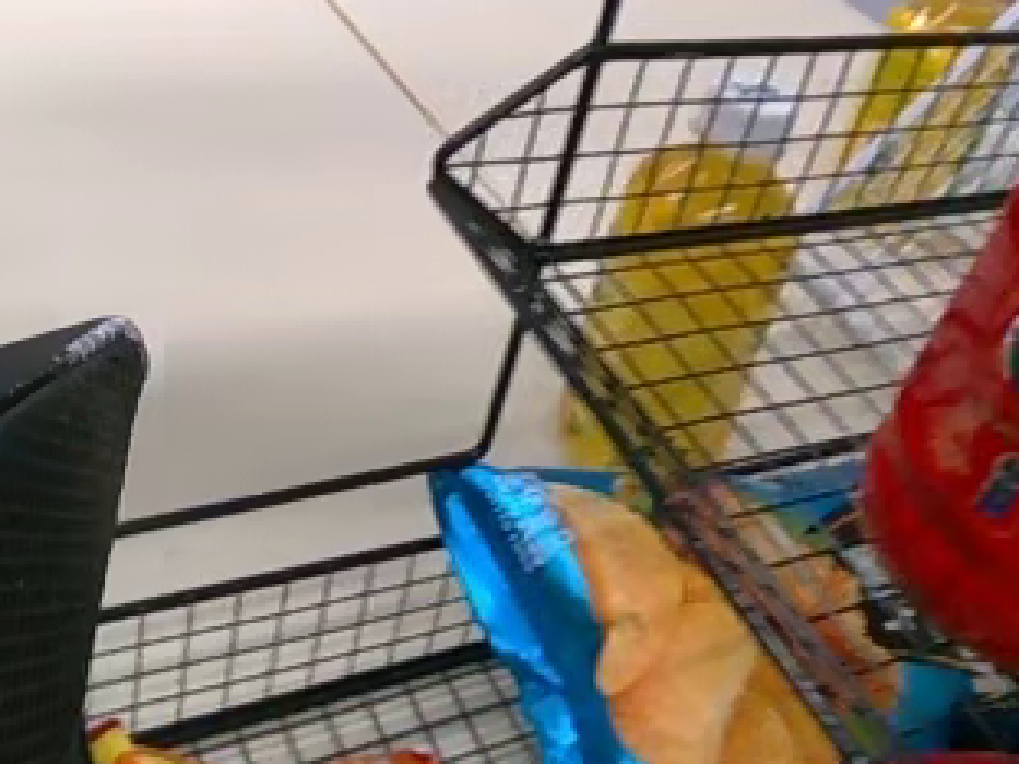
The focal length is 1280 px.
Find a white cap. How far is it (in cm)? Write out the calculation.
Location: (751, 113)
Edge pixels: (709, 109), (794, 114)
Size in pixels = sqrt((794 - 709)^2 + (114 - 109)^2) = 85 px
True size: about 2.6 cm
Depth = focal length * true size / size in pixels = 1280 * 2.6 / 85 = 39.2 cm
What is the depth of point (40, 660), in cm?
7.8
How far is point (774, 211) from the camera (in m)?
0.407
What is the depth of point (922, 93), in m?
0.512
